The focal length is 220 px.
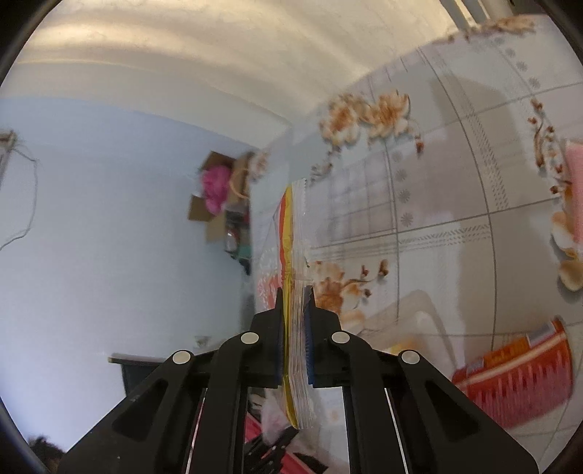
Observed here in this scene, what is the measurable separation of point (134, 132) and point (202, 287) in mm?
1058

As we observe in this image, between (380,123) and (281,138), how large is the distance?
24.1 centimetres

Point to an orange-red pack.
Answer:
[518, 379]

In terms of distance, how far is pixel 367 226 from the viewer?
0.21 metres

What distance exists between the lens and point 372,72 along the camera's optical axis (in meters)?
0.23

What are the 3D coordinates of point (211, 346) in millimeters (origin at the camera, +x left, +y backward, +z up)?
(597, -1368, -740)

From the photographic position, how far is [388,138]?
207 mm

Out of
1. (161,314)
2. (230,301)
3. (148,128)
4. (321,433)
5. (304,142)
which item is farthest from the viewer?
(230,301)

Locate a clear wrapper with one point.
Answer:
(297, 277)

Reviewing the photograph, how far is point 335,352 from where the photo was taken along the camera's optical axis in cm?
7.4

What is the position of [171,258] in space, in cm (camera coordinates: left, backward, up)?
(80.2, -126.5, -11.1)

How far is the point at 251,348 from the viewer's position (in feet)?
0.24

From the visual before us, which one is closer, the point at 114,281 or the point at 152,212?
the point at 114,281

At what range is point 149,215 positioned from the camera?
118.9 cm

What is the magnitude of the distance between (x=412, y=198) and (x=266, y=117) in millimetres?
1090

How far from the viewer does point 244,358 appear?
2.72 inches

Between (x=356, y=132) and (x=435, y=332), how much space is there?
0.23 meters

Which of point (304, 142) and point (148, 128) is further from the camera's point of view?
point (148, 128)

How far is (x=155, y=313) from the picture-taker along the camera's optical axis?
115.3 cm
